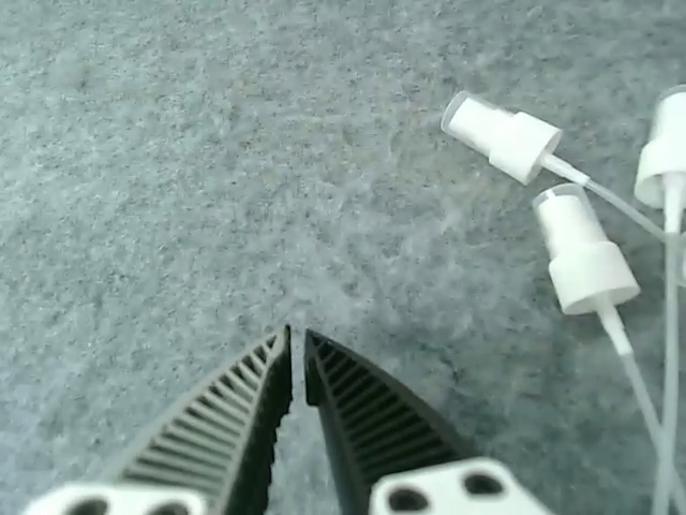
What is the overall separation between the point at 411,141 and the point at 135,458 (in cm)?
16.9

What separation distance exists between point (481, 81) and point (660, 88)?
72 mm

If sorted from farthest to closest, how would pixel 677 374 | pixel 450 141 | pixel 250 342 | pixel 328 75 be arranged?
pixel 328 75, pixel 450 141, pixel 250 342, pixel 677 374

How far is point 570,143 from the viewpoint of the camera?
196 millimetres

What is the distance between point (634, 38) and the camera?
0.698 feet

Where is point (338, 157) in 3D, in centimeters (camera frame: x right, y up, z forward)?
(-0.2, 4.7, 21.7)

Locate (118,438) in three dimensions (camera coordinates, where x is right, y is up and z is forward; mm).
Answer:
(-84, -67, 183)

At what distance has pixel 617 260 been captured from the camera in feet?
0.522

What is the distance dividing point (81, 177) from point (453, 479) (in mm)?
241

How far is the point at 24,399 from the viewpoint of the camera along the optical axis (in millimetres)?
199

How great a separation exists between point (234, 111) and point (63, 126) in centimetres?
10.2

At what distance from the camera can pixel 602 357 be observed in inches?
6.27

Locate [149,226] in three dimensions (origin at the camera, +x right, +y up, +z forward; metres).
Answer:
(-0.089, 0.016, 0.224)

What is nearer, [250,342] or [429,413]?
[429,413]

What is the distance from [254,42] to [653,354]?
0.771 feet

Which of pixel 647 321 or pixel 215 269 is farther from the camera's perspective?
pixel 215 269

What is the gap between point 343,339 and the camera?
18.0cm

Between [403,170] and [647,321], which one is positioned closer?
[647,321]

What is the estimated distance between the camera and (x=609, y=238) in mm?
176

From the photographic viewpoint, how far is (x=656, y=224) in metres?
0.175

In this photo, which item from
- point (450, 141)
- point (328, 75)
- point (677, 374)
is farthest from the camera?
point (328, 75)

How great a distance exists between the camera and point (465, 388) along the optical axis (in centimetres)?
16.4

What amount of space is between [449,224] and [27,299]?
191 millimetres
